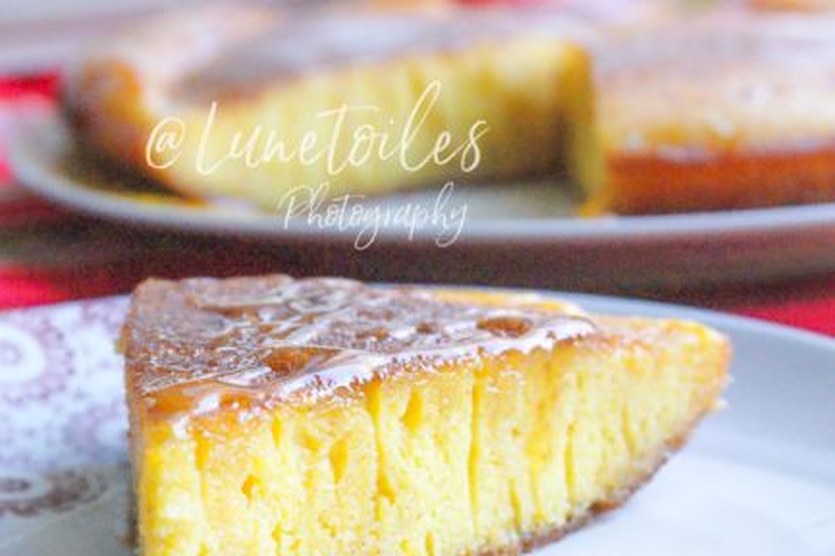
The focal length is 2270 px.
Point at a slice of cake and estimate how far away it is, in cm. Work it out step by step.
Pixel: (377, 439)
Opposite edges: (139, 491), (724, 358)
Size in pixels = √((724 - 139)² + (491 - 358)²) = 600 px
True size ≈ 9.5 cm
Depth = focal length × true size / size in pixels = 2270 × 9.5 / 600 = 35.9 cm
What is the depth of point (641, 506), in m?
0.386
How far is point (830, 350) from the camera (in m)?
0.421
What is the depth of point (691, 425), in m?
0.400
